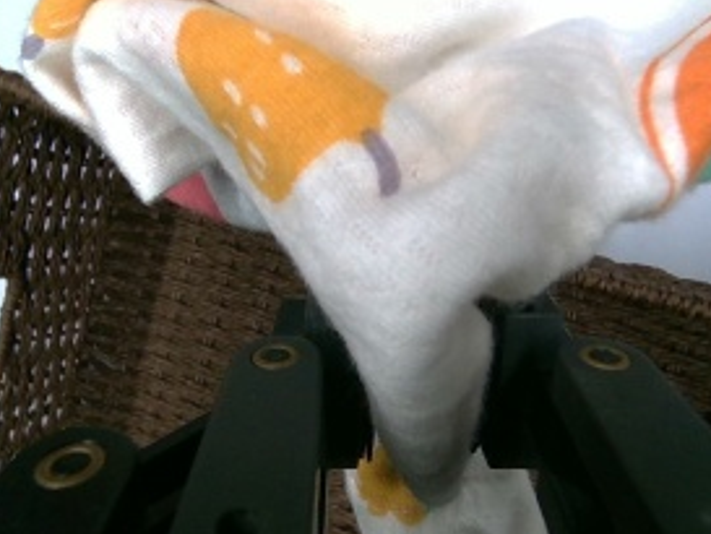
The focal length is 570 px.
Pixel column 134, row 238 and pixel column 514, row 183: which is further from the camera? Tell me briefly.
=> pixel column 134, row 238
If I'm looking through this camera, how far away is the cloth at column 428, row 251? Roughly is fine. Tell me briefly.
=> Around 6 cm.
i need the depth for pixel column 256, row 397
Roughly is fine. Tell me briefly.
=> Somewhere near 7 cm.
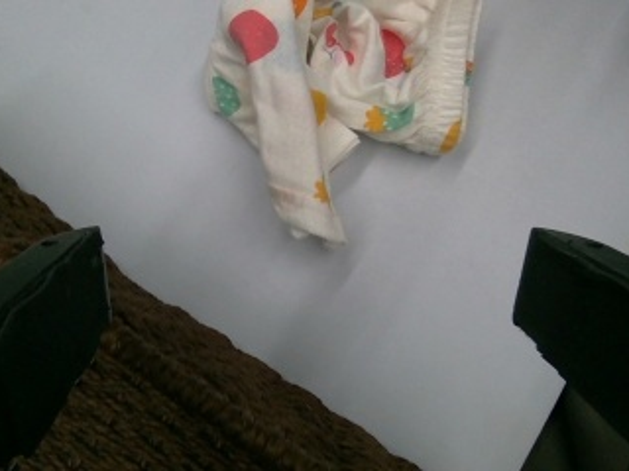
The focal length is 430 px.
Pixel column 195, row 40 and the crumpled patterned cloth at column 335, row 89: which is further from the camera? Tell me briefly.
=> pixel column 195, row 40
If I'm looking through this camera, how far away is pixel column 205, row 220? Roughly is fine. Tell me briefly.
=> Around 23 cm.
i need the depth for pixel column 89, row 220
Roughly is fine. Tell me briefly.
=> Somewhere near 23 cm.
